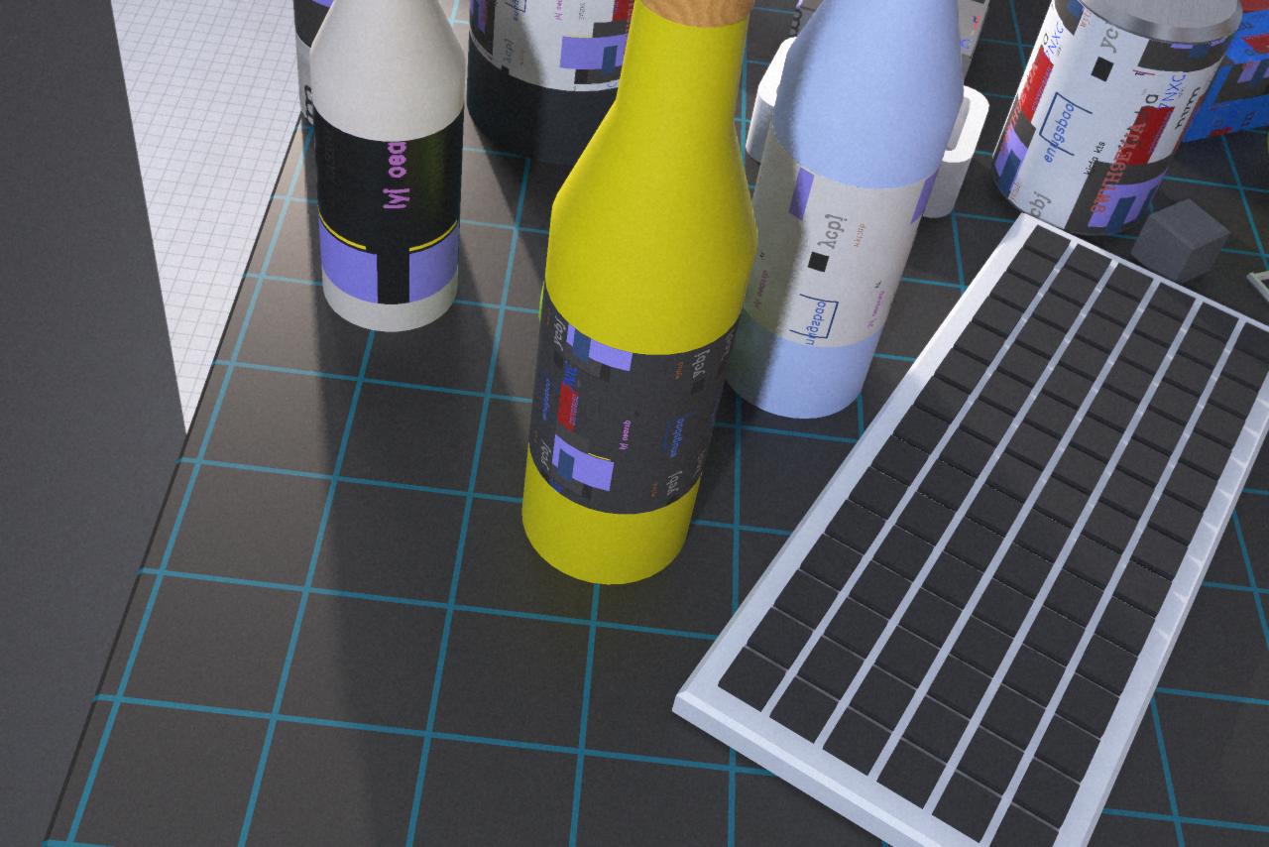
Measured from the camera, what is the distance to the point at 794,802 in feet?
1.489

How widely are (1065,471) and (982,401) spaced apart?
0.141ft

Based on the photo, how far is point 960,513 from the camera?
52.1 cm

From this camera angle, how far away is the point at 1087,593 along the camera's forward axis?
500mm

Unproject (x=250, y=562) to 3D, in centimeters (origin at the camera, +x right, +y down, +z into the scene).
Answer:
(-12.9, 4.7, 48.8)

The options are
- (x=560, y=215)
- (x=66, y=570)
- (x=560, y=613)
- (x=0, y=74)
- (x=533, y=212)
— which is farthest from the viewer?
(x=66, y=570)

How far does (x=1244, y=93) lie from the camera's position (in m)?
0.702

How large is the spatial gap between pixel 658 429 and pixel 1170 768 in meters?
0.207

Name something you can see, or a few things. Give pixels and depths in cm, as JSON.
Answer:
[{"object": "can", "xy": [1107, 107], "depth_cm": 60.1}, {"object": "block", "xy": [1180, 242], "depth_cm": 62.4}]

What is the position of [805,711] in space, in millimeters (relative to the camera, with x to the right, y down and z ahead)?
(54, 91, 456)

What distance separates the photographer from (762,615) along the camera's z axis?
482mm

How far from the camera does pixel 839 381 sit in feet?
1.803

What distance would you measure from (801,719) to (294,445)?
20.6cm

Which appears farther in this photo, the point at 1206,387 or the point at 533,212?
the point at 533,212

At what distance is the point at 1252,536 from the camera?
0.550m

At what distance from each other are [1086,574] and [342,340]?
11.36 inches

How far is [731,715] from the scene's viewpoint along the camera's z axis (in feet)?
1.495

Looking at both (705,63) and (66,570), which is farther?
(66,570)
